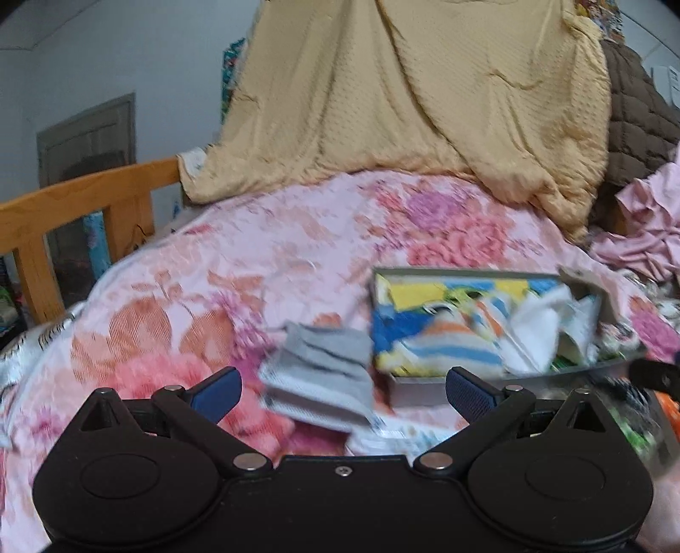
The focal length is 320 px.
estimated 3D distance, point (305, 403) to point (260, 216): 346 millimeters
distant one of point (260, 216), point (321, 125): point (321, 125)
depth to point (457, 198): 650 millimeters
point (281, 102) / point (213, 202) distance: 475 millimeters
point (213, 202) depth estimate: 599 millimeters
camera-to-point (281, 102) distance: 841 millimeters
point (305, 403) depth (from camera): 205 millimeters
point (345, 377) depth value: 225 millimeters
